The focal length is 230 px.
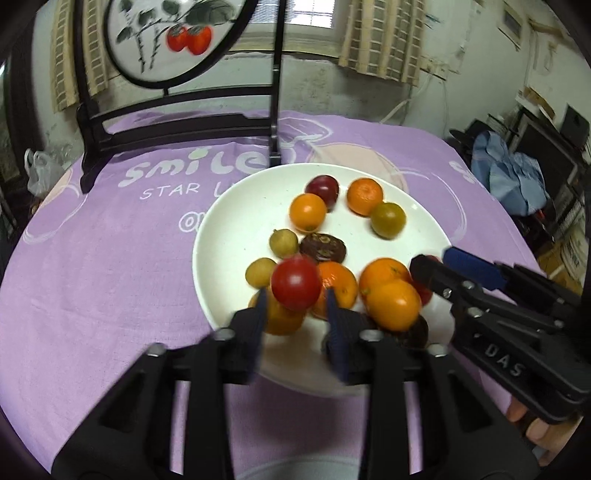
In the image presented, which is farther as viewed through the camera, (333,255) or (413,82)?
(413,82)

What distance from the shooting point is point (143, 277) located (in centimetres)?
18.1

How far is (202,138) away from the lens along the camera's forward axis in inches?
12.59

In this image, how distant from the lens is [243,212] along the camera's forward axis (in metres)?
0.230

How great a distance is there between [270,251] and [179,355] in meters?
0.150

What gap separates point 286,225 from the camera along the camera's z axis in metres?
0.239

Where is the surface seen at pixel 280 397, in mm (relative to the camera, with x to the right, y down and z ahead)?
(-11, 118, 133)

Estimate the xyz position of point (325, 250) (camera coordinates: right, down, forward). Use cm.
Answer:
(2.6, 1.4, 19.2)

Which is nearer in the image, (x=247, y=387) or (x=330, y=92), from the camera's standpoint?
(x=247, y=387)

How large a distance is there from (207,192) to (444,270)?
10.05 inches

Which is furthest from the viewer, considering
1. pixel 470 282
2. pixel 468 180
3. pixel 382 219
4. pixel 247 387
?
pixel 468 180

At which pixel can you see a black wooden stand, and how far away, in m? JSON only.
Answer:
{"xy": [177, 129], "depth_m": 0.304}

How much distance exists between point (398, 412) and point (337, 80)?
1.033 metres

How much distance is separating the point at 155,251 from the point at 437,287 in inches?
9.58

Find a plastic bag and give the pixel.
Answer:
[42,170]

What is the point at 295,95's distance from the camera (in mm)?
835

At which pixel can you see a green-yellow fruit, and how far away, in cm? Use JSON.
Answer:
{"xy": [388, 220], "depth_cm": 22.2}

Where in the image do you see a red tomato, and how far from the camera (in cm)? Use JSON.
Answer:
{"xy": [295, 283], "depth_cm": 11.0}

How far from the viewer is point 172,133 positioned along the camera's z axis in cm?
30.6

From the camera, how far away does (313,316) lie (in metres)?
0.176

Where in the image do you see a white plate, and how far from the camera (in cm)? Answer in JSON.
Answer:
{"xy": [236, 222], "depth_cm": 22.2}

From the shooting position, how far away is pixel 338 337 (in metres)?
0.080
